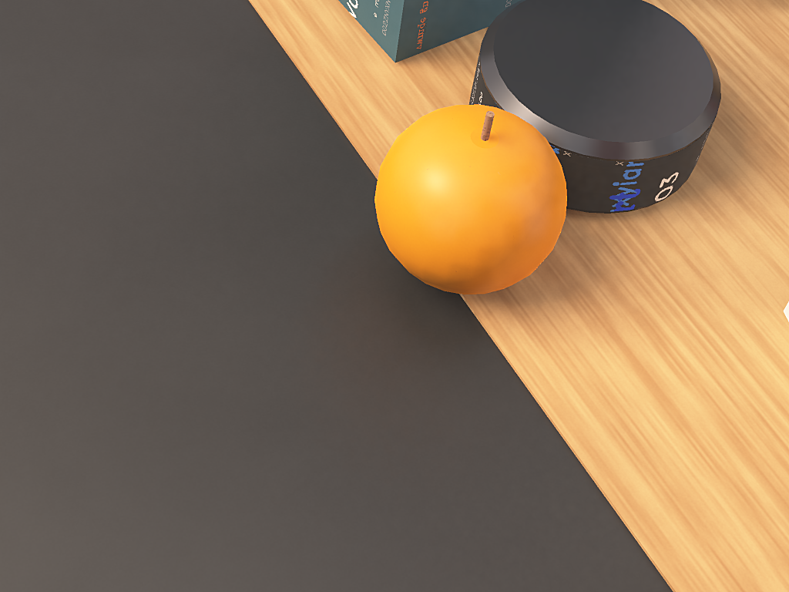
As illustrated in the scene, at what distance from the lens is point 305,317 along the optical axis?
0.426 metres

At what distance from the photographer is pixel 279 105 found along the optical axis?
0.482 m

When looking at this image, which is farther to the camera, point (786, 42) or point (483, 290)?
point (786, 42)

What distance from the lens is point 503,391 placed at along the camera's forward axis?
417mm

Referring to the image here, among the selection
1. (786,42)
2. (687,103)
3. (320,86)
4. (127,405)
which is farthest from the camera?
(786,42)

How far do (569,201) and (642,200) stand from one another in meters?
0.026

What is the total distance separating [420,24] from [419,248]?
0.121 m

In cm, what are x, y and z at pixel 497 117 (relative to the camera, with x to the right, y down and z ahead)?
(3.2, -5.5, 41.1)

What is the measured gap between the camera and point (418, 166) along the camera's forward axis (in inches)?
15.81

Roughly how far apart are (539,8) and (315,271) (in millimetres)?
127

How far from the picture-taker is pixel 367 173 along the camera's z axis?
467 mm

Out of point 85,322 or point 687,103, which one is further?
point 687,103

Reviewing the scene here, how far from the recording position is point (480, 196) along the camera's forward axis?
1.296 ft

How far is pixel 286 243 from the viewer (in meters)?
0.444

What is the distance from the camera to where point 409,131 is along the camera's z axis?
0.414 m

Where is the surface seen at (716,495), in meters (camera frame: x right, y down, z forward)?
(0.097, 0.060, 0.401)
